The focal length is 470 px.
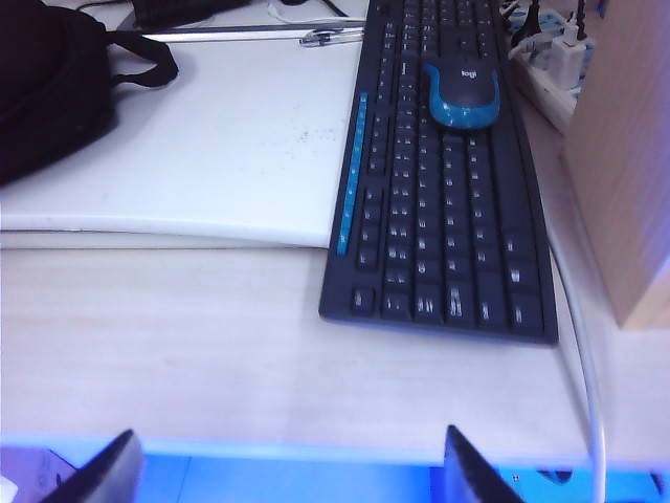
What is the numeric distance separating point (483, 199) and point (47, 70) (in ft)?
1.290

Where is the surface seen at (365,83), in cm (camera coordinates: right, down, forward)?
(2.3, -15.1, 43.4)

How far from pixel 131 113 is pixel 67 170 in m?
0.089

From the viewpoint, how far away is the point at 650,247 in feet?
0.984

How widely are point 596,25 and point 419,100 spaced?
280mm

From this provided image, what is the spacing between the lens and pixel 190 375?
0.344 meters

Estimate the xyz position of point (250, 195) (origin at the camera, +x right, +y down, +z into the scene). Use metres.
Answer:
(-0.073, -0.044, 0.385)

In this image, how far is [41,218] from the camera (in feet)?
1.293

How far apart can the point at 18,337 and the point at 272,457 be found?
231 millimetres

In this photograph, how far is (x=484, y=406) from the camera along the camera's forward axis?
31.0cm

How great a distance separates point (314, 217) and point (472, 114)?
0.472 ft

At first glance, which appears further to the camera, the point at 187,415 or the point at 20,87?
the point at 20,87

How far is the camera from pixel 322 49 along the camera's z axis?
1.742 feet

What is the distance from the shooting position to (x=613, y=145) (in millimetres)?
352

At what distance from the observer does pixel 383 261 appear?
0.308 m

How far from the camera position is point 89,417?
329 millimetres

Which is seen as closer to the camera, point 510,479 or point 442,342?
point 442,342

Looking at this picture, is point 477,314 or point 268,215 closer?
point 477,314

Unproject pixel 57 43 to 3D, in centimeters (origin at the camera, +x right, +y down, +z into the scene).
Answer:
(-27.5, -20.0, 46.2)

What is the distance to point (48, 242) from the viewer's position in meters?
0.425

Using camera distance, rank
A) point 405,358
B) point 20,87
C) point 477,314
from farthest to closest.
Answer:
point 20,87 → point 405,358 → point 477,314

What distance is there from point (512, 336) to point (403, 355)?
8.6 cm

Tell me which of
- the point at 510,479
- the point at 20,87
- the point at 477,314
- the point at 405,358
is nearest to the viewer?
the point at 477,314
